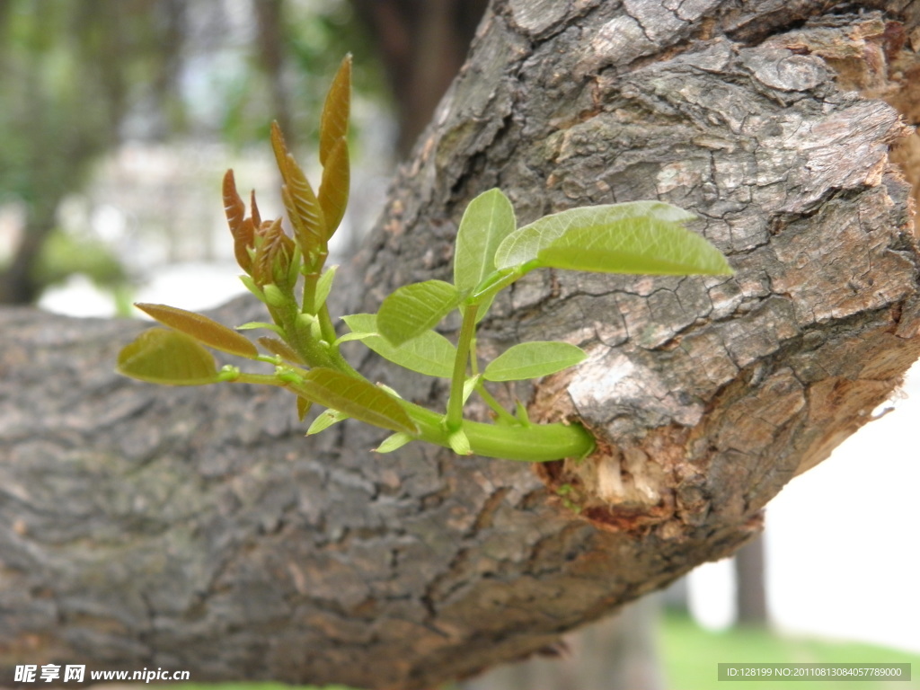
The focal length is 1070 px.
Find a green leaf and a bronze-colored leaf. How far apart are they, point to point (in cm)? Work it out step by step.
Green leaf: at (572, 220), depth ≈ 21.4 cm
Bronze-colored leaf: at (201, 330), depth ≈ 22.3 cm
Difference across the image ≈ 7.9 cm
Depth difference = 22.3 − 21.4 = 0.9 cm
Distance = √(difference across the image² + depth difference²) = √(7.9² + 0.9²) = 8.0 cm
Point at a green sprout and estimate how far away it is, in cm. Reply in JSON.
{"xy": [408, 305], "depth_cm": 21.2}
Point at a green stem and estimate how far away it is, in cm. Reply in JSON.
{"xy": [487, 433], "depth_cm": 25.1}
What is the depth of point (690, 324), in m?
0.269
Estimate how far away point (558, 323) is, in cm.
29.7
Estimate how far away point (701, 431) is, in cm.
27.5
